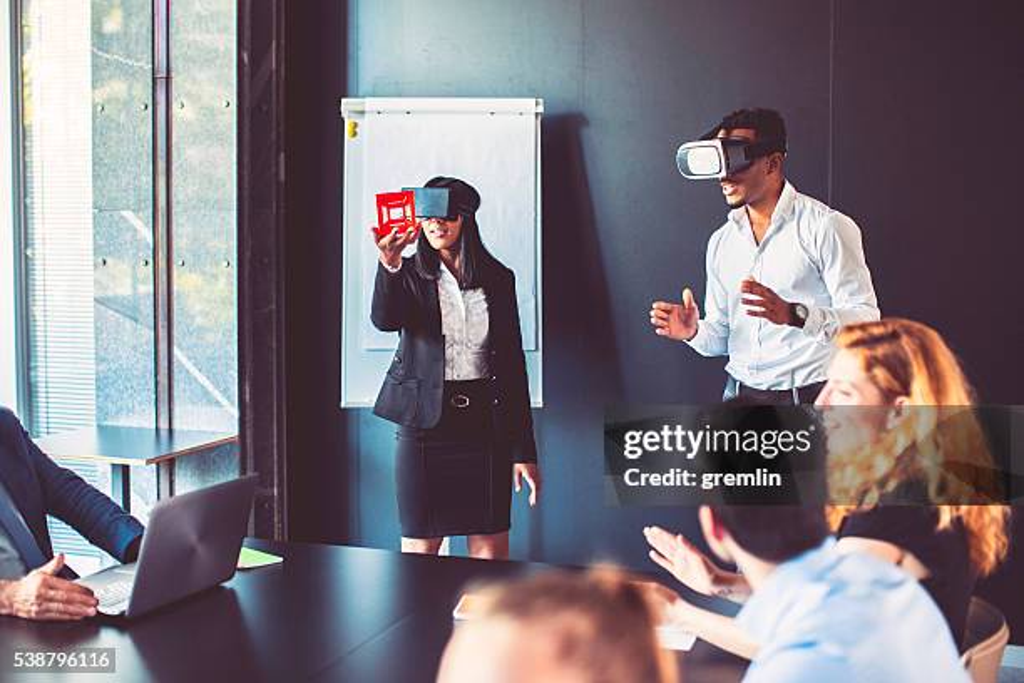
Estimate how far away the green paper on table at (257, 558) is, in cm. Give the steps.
Edges: (239, 552), (282, 563)
Real size ≈ 10.4 cm
Apparent size = √((282 − 239)² + (563 − 552)²) = 44 px
Focal length ≈ 1210 px
Distance = focal length × real size / apparent size = 1210 × 10.4 / 44 = 286.0 cm
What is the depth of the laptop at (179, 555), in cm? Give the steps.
Edges: (78, 580), (250, 512)
Real size ≈ 38.4 cm
Apparent size = √((250 − 78)² + (580 − 512)²) = 185 px
Distance = focal length × real size / apparent size = 1210 × 38.4 / 185 = 251.2 cm
